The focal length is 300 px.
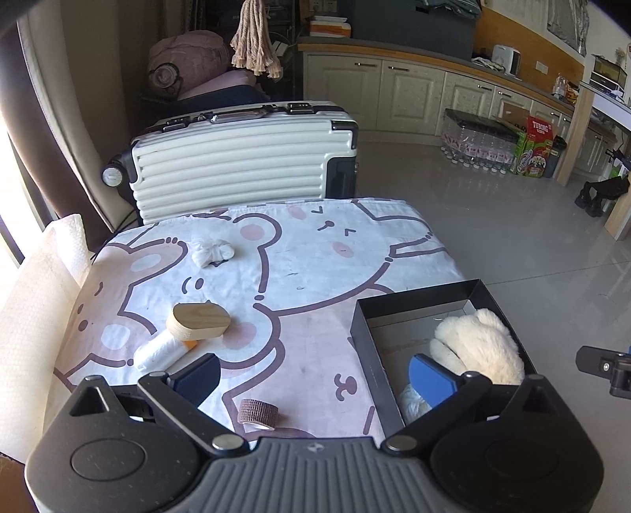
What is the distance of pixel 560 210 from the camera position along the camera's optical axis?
3.539ft

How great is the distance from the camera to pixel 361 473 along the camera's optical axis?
0.167 feet

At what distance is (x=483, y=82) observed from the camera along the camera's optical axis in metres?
1.100

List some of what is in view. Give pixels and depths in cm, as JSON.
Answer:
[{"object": "white roll", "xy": [160, 351], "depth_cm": 33.6}, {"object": "brown tape roll", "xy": [258, 412], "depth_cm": 28.4}, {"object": "white suitcase", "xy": [237, 166], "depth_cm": 53.2}]

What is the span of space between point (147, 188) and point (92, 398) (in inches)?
22.66

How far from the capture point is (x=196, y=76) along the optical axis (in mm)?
578

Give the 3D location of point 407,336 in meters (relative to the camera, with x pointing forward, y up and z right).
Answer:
(0.395, -0.066, 0.129)

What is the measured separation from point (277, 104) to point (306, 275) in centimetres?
41.9

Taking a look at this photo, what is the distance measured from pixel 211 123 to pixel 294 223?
10.68 inches

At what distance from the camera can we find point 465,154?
119.5 centimetres

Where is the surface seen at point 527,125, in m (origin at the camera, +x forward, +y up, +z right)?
(1.072, 0.867, 1.129)

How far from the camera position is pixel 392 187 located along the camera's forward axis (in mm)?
1046

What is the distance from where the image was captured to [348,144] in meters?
0.540

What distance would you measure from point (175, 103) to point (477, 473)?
2.796 ft

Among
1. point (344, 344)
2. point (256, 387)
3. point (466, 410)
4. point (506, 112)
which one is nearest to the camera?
point (466, 410)

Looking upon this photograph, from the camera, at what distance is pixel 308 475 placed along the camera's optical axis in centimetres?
5.1

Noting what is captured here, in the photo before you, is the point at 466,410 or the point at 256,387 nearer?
the point at 466,410

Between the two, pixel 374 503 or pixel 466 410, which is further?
pixel 466 410
